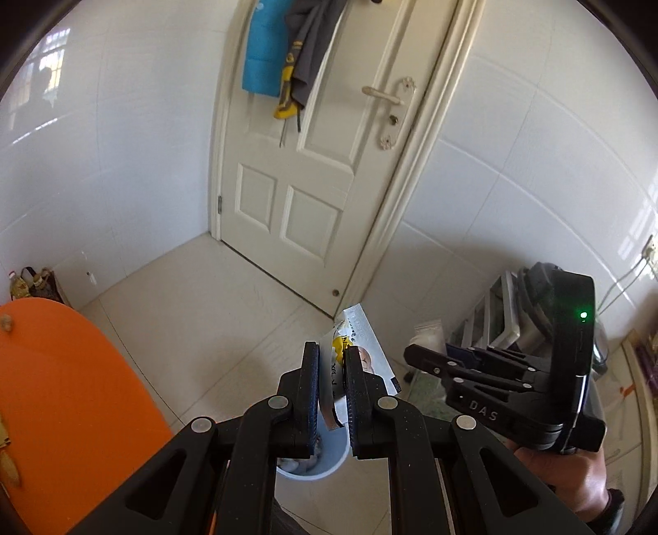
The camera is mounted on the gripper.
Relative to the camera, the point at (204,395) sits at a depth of 0.729 meters.
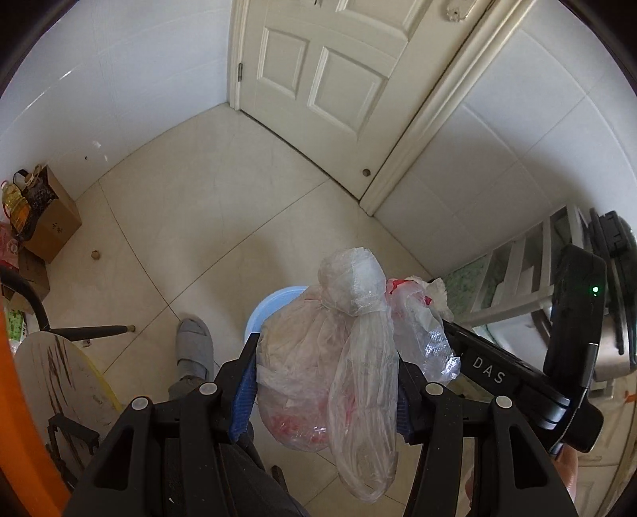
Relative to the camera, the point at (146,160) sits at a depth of 0.755 meters.
